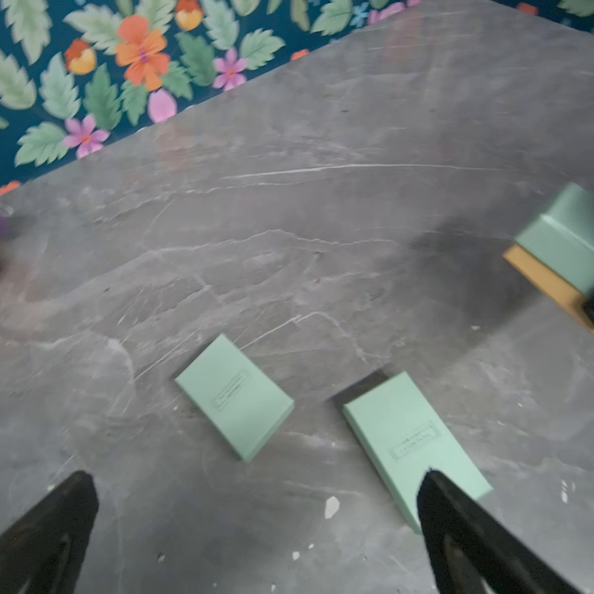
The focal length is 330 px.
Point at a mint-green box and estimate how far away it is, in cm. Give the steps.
Location: (408, 442)
Edges: (378, 471), (448, 429)
Span in the image = √((448 − 378)² + (471 − 429)²) = 82 px
Physical span ≈ 5.2 cm
Depth = focal length × physical span ÷ span in the image = 330 × 5.2 ÷ 82 = 20.9 cm
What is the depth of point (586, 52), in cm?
45.2
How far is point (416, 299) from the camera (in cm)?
29.5
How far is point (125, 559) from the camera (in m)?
0.226
